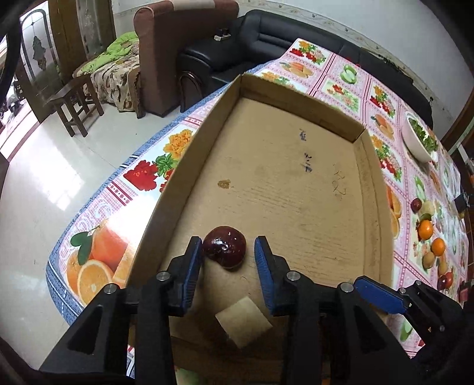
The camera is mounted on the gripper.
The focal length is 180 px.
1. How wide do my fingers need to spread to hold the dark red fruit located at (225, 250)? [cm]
3.1 cm
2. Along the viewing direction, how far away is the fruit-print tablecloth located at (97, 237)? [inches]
5.1 in
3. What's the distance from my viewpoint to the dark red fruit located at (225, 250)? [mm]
117 mm
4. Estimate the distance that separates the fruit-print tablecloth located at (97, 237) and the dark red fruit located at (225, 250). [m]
0.115 m
